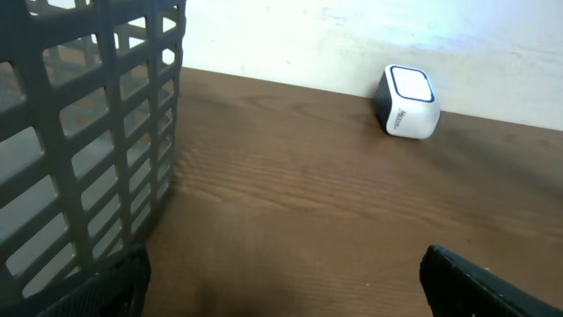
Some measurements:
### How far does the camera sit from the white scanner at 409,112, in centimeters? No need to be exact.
47 centimeters.

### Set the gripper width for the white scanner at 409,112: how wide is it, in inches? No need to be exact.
5 inches.

